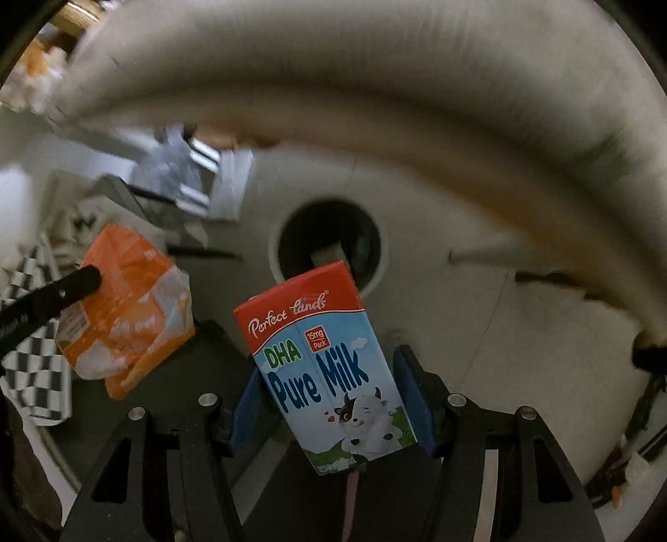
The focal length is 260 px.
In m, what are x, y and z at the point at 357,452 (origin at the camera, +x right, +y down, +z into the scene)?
(0.011, 0.068, 0.088)

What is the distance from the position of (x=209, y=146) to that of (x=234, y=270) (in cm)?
46.5

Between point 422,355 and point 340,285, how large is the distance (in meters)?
0.745

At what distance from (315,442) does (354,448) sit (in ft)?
0.051

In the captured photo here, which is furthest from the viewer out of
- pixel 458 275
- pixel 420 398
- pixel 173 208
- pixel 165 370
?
pixel 173 208

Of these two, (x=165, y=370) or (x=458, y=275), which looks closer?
(x=165, y=370)

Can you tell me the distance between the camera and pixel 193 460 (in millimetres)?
45

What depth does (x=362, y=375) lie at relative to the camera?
9.1cm

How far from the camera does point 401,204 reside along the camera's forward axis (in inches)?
29.23

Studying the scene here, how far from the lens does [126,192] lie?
0.456 metres

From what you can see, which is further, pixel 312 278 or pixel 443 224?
pixel 443 224

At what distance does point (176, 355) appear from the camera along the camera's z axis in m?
0.628

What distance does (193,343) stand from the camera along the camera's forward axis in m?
0.717

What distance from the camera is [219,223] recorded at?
856 mm

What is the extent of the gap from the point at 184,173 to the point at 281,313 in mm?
906

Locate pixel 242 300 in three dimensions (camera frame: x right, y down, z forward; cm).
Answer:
(-30.3, 5.9, 84.6)

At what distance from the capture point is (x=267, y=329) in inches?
3.67
